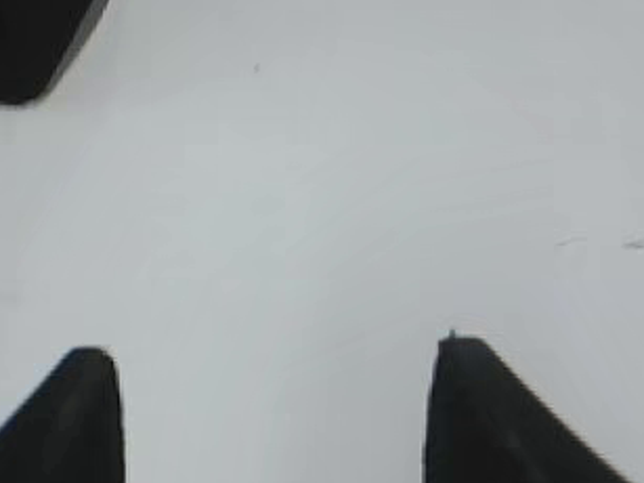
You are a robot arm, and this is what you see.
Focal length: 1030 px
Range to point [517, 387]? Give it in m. 0.107 m
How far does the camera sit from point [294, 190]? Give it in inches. 16.1 in
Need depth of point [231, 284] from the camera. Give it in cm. 38.6 cm
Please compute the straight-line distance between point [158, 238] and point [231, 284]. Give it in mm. 36 mm
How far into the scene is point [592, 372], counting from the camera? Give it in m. 0.373 m
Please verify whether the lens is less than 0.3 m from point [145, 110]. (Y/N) N
